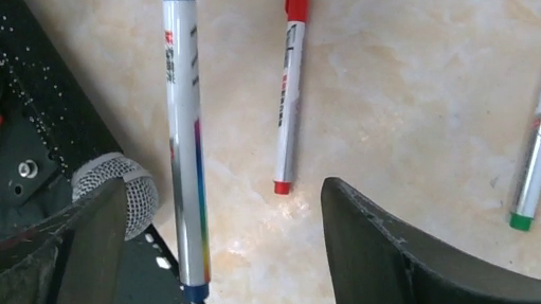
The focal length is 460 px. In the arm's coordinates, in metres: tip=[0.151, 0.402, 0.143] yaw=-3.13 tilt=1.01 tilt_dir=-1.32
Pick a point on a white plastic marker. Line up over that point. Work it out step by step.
White plastic marker: at (185, 122)
Going straight down, the gripper lands at: (225, 186)
Offset right in the image ≈ -0.008 m
Offset up in the image ≈ 0.020 m
Image right, in the arm's axes = (cos(yaw), sin(yaw)) = (cos(-3.13), sin(-3.13)) = (-1.000, -0.012)
Image up, in the arm's axes = (-sin(yaw), cos(yaw)) = (0.012, -1.000)
Move = offset right × image right + offset up × image up = -0.008 × (-1.000, -0.012) + 0.020 × (0.012, -1.000) = (0.008, -0.020) m
Goal = tip + move = (0.151, 0.402) + (0.008, -0.020) = (0.159, 0.382) m
Length of the move = √(0.008² + (-0.020)²) = 0.022 m
Already lined up (within 0.02 m)? 0.022 ≥ 0.02, so no
